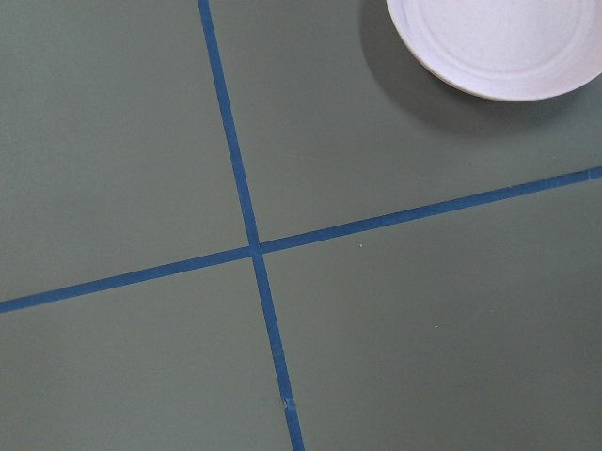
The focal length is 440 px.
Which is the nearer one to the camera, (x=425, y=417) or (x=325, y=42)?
(x=425, y=417)

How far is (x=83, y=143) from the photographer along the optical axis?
1.321 feet

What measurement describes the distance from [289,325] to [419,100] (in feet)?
0.774

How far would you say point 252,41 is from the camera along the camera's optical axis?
409 millimetres

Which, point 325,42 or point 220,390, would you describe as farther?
point 325,42

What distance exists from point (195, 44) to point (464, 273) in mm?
324

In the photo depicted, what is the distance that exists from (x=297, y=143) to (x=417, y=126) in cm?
11.0

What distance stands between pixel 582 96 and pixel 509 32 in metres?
0.089

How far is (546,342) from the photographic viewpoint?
14.92 inches

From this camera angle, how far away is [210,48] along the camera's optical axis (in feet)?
1.343

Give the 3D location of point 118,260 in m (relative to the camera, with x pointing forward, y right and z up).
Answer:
(0.391, -0.164, -0.029)

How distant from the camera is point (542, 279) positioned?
1.259ft

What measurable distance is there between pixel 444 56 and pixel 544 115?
0.346 feet

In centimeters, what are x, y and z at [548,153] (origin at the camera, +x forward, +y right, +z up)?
(39.3, 22.3, 6.7)

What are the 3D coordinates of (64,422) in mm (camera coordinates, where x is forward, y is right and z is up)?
(379, -206, -170)

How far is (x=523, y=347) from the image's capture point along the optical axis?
1.244 feet

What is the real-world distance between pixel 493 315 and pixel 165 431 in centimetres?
30.2

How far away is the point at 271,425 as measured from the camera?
0.377 m

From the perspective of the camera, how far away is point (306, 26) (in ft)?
1.342

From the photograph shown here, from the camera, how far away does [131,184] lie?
15.67 inches
